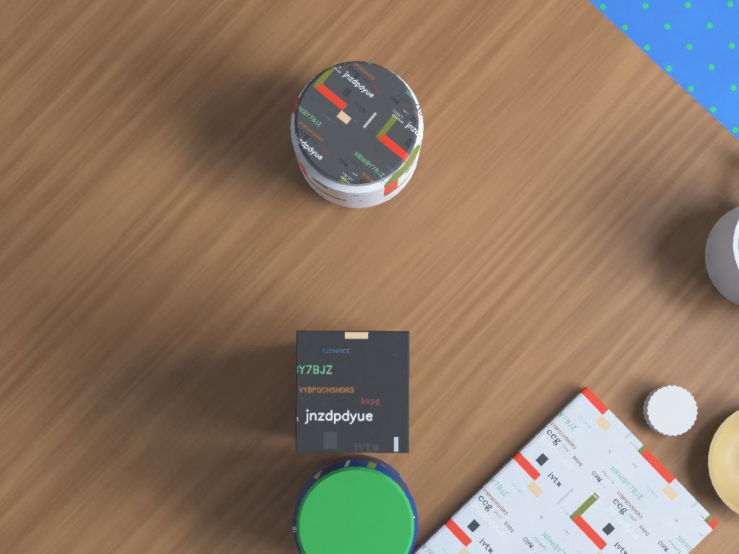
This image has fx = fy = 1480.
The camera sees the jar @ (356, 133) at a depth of 94.0 centimeters.
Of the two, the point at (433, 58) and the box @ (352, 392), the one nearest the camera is the box @ (352, 392).
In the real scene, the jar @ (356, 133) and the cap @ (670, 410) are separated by 29.3 centimeters, point to point.
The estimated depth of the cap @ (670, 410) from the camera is 101.8 centimeters.
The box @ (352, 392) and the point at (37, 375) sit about 29.8 centimeters from each other.
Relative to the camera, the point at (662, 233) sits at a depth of 104.3 centimeters.
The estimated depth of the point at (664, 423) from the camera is 101.7 centimeters.
